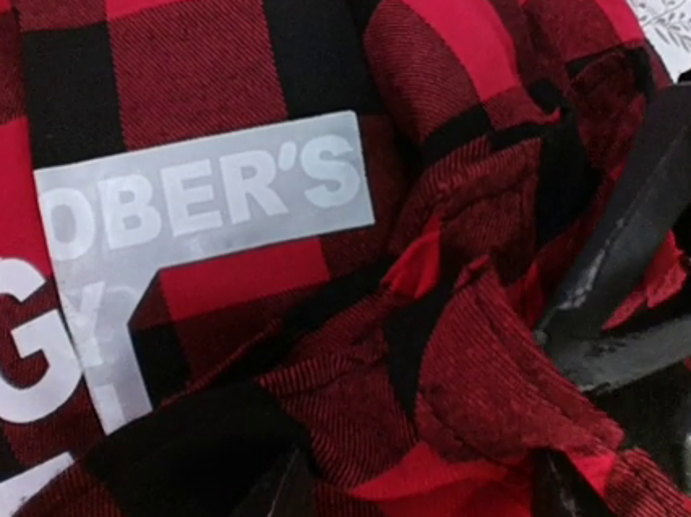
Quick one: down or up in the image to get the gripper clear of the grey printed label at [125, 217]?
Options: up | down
down
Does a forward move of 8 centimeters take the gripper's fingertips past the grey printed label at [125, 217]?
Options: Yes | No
Yes
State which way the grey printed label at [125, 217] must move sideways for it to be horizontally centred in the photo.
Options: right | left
right
